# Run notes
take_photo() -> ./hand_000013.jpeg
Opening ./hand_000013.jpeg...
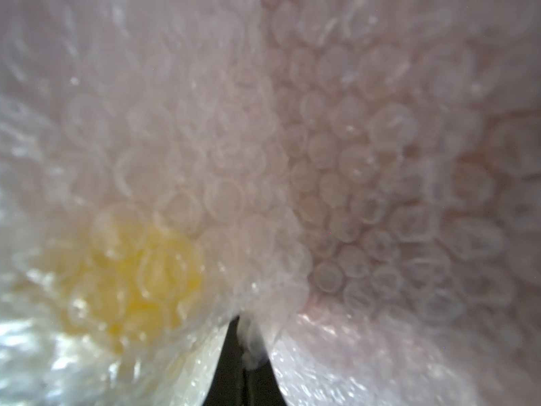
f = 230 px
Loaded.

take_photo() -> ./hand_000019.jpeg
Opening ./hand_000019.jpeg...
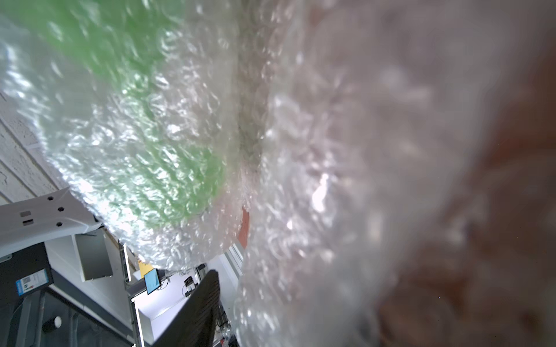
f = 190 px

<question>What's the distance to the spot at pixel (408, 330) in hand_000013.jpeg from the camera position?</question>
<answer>That's 80 millimetres.</answer>
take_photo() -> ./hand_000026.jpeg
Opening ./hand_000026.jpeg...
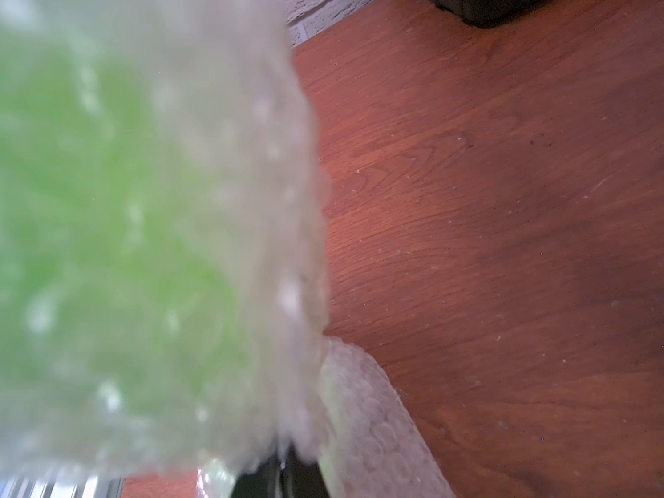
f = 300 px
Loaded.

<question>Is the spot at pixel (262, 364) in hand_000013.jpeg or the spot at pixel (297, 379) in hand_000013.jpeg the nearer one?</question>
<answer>The closer one is the spot at pixel (262, 364) in hand_000013.jpeg.</answer>
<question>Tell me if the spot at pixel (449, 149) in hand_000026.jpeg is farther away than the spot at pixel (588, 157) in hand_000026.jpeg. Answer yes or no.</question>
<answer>Yes.</answer>
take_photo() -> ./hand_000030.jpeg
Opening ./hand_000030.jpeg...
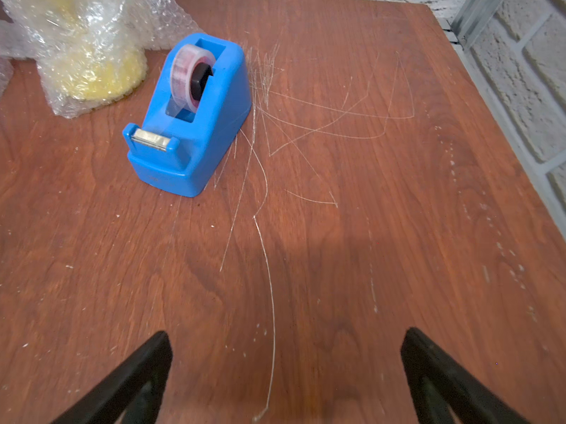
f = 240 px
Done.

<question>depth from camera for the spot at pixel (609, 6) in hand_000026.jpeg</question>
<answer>That's 237 millimetres.</answer>
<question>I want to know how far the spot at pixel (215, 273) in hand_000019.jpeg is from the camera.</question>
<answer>Maybe 86 millimetres.</answer>
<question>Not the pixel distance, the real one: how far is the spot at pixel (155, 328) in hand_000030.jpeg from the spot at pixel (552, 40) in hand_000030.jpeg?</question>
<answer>roughly 453 millimetres</answer>
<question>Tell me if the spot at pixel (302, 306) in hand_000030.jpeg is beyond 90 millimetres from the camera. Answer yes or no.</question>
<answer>Yes.</answer>
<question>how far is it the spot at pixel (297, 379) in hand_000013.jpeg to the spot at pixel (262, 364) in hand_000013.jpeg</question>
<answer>They're about 51 millimetres apart.</answer>
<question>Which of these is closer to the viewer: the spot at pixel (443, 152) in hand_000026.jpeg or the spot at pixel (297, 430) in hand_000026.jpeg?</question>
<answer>Looks like the spot at pixel (297, 430) in hand_000026.jpeg.</answer>
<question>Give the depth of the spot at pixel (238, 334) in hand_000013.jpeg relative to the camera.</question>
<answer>Around 87 millimetres.</answer>
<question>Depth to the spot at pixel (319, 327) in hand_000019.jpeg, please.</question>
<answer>It's roughly 65 millimetres from the lens.</answer>
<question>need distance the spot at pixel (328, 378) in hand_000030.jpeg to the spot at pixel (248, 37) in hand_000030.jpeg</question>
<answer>My estimate is 312 millimetres.</answer>
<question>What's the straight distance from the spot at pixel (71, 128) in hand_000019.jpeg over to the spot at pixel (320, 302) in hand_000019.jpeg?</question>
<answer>Close to 106 millimetres.</answer>
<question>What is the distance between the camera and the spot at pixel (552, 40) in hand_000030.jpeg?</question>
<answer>Approximately 248 millimetres.</answer>
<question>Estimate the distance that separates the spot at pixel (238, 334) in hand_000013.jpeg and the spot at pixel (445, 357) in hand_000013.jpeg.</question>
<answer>Estimated: 68 millimetres.</answer>
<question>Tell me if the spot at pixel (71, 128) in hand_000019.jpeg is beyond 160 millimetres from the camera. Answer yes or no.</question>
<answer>No.</answer>
